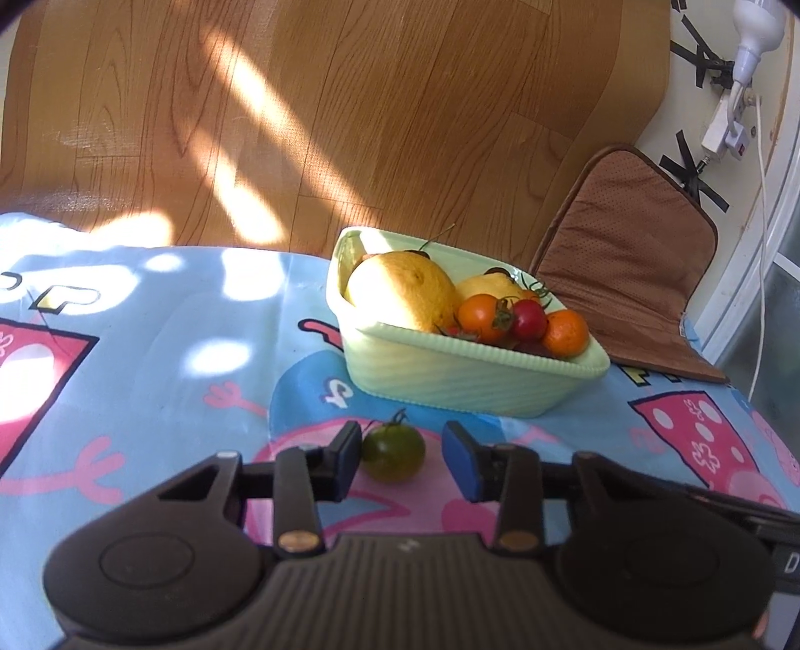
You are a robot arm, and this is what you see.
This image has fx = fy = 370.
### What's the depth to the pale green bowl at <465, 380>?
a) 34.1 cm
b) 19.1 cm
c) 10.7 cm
b

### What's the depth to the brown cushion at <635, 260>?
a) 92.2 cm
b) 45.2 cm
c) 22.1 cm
b

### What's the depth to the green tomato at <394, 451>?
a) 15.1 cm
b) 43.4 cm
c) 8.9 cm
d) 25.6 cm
a

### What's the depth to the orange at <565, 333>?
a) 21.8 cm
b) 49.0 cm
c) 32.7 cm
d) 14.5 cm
a

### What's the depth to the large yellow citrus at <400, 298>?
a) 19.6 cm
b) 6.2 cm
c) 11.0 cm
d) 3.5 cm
a

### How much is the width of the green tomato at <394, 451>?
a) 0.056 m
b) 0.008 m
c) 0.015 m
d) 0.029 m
d

